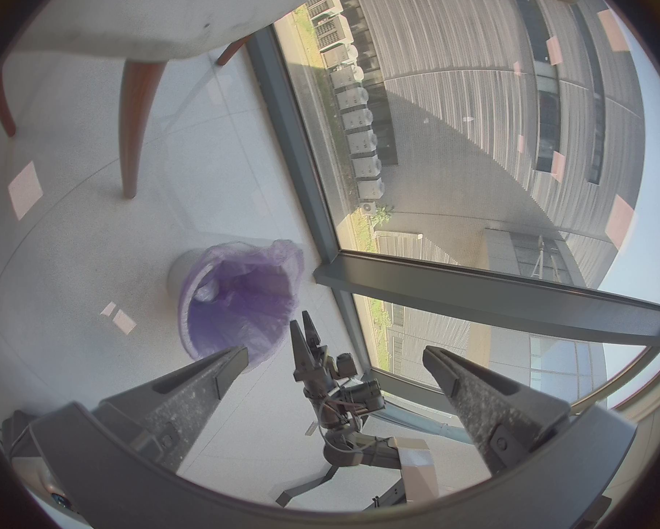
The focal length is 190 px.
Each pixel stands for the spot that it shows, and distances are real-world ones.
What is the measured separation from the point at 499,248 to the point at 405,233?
12.60 inches

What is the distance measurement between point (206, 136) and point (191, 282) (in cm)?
37.9

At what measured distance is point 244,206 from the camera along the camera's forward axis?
48.5cm

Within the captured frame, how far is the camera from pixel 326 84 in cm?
41.6

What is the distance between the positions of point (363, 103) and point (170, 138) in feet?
1.633

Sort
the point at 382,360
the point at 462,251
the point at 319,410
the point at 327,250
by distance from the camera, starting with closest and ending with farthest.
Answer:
1. the point at 319,410
2. the point at 462,251
3. the point at 327,250
4. the point at 382,360

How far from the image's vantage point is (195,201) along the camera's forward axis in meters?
0.374

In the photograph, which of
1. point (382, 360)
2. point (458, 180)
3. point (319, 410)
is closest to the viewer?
point (319, 410)

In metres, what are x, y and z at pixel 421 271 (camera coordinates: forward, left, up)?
(0.622, -0.321, -0.026)

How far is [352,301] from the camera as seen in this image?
1.057 meters

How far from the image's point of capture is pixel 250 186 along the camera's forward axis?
486 mm

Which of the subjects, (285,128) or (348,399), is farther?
(285,128)

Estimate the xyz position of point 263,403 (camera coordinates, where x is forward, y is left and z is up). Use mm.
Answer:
(668, 278, -588)

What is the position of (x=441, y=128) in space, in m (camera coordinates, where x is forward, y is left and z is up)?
(0.369, -0.285, 0.343)

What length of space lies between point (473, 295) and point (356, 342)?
0.927 metres

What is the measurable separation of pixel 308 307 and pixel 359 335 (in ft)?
1.980

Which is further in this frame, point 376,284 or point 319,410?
point 376,284

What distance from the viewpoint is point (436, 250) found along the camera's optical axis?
60.5 centimetres

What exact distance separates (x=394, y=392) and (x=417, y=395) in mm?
212

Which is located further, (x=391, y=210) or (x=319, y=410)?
(x=391, y=210)

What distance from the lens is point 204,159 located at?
1.194 feet

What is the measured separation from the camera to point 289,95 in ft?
1.479

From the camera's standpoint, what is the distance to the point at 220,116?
360 mm
